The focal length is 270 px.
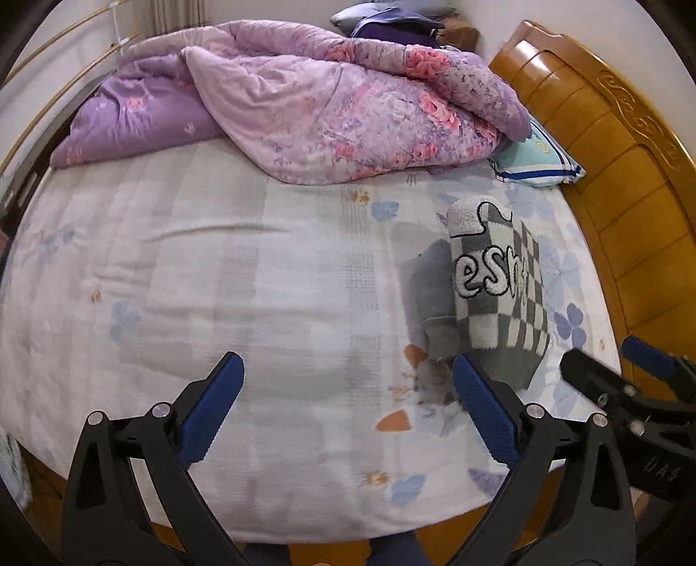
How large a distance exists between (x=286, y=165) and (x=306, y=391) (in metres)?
0.466

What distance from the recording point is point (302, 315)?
45.2 cm

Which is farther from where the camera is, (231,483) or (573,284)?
(573,284)

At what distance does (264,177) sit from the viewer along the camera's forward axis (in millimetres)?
561

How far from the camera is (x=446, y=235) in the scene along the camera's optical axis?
571mm

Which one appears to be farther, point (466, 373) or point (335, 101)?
point (335, 101)

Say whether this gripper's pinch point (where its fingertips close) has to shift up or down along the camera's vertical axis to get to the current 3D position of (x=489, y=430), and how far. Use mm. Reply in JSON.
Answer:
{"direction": "down", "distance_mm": 23}

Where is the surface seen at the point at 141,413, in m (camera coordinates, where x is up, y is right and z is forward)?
(-0.234, -0.360, 0.319)

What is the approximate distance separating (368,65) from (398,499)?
1011mm

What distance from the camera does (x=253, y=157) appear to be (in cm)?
55.8

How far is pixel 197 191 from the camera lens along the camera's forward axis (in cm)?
51.7

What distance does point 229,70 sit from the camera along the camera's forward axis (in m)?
0.489

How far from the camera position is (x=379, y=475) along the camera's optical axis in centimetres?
35.8

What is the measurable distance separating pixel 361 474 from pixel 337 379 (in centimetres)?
17.3

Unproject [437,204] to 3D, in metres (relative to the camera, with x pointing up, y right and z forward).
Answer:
(0.182, 0.221, 0.604)

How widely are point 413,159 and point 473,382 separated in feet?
1.876

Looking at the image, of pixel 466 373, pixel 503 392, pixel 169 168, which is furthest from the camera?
pixel 169 168

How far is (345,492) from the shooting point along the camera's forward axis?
33.8 centimetres

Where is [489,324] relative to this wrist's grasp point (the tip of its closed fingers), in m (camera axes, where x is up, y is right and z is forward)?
(-0.027, 0.200, 0.202)

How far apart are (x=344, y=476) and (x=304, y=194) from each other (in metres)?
0.554

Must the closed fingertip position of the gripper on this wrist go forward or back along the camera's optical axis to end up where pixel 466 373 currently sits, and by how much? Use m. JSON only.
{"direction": "back", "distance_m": 0.025}

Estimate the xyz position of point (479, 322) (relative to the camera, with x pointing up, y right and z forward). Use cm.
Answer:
(-6.0, 18.7, 34.0)

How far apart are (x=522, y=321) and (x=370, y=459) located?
34.5cm

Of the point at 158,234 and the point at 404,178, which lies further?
the point at 404,178

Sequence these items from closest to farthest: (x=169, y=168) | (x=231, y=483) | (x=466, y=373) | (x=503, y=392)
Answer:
(x=503, y=392) → (x=466, y=373) → (x=231, y=483) → (x=169, y=168)

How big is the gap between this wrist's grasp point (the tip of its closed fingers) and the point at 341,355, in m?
0.316

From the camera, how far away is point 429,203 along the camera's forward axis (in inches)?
23.68
